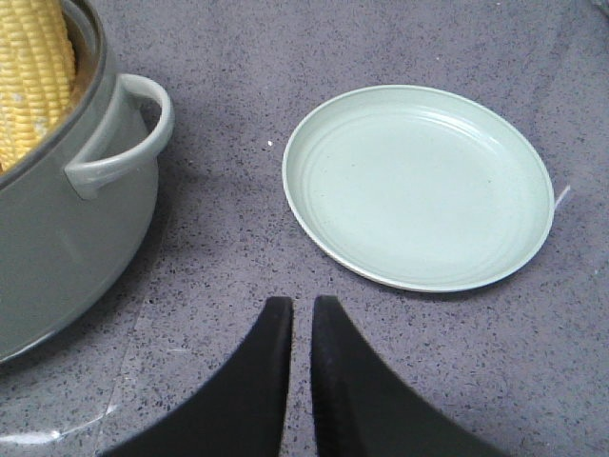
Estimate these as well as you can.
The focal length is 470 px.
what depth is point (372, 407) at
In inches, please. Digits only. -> 2.8
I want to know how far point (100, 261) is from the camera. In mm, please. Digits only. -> 272
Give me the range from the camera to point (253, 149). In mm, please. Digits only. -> 400
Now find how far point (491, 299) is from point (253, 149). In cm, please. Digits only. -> 21.8
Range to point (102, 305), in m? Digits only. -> 0.313
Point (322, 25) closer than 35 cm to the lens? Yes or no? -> No.
